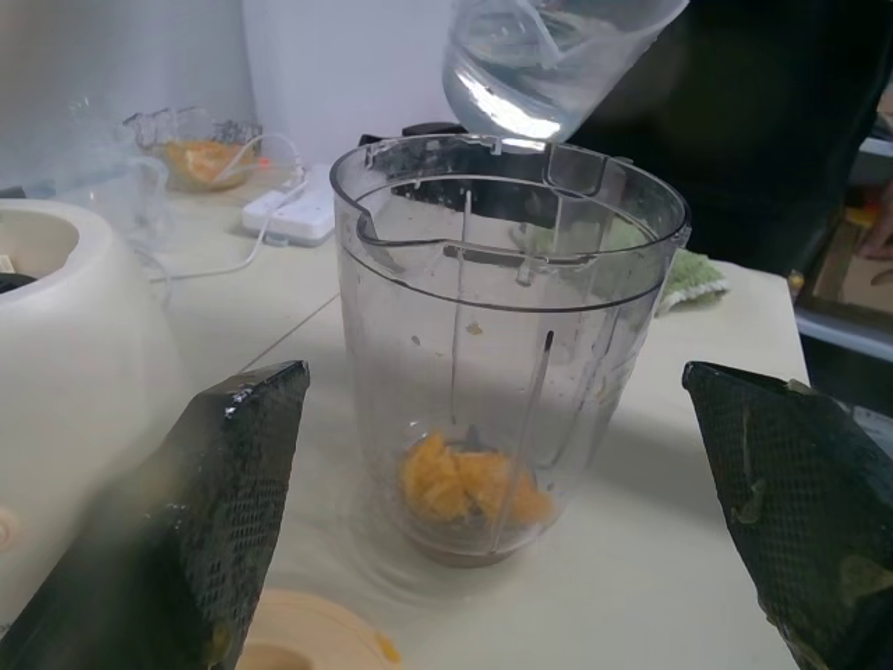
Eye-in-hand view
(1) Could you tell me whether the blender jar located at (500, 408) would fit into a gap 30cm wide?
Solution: yes
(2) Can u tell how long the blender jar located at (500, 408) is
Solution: 17.8cm
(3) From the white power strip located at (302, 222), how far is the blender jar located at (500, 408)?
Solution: 39.2cm
